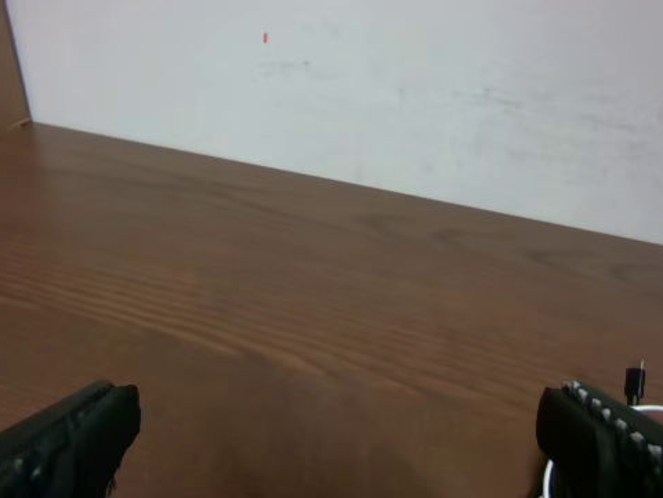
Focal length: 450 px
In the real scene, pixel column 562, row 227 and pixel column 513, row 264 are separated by 15.3 centimeters, point to point.
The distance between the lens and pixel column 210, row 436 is 27.1 centimeters.
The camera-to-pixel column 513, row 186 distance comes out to 58.4 centimeters.
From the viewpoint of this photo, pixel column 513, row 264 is 48.9 centimeters away.
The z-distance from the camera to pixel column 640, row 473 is 6.9 centimeters.
